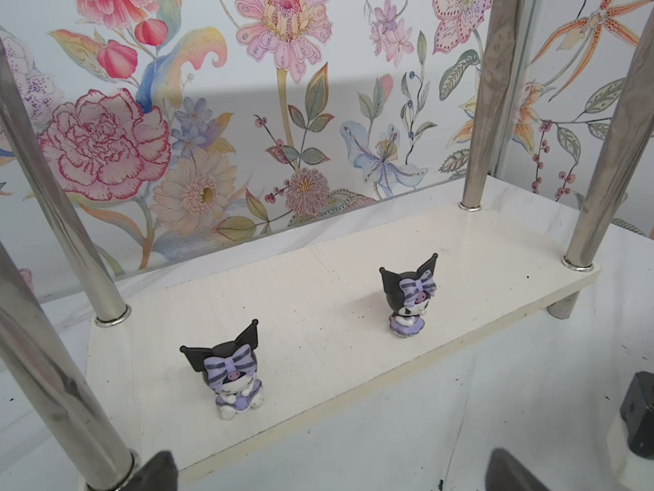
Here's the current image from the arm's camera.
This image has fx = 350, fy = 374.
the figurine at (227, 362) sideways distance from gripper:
left by 6 cm
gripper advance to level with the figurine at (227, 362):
12 cm
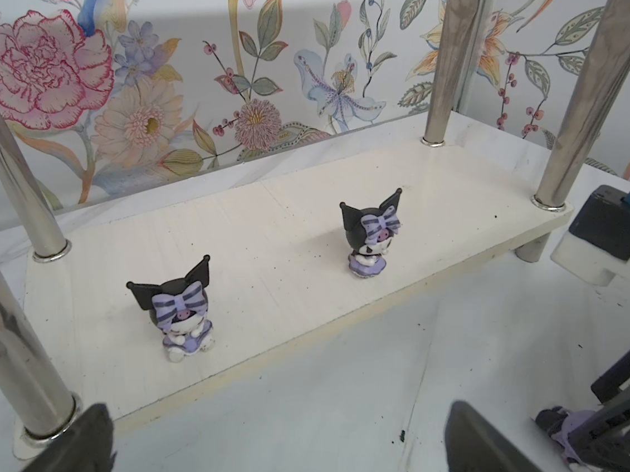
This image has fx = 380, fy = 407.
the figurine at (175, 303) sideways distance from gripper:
left by 6 cm
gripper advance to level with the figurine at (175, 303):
12 cm
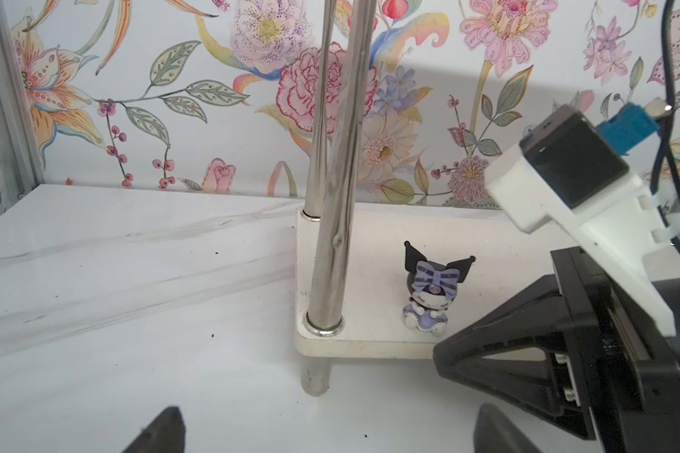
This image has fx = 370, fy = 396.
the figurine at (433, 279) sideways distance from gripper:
right by 8 cm
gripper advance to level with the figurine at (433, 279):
16 cm
